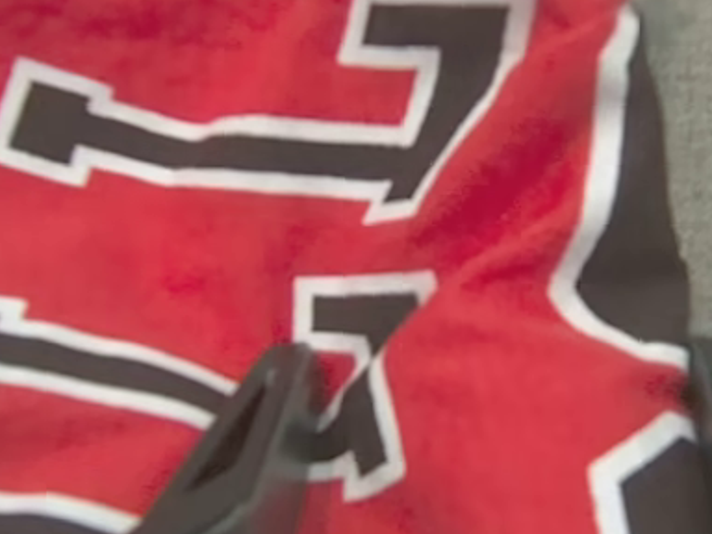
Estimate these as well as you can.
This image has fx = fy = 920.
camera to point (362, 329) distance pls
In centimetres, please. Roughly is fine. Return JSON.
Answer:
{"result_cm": 10}
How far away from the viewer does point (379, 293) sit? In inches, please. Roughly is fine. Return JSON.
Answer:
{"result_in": 4}
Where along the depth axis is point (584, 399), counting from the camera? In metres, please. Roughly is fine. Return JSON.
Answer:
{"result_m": 0.09}
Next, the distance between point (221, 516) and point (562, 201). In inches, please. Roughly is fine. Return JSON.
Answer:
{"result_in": 2}
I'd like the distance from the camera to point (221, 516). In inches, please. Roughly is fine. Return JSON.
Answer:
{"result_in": 3}
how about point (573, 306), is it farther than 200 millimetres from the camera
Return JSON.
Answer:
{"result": false}
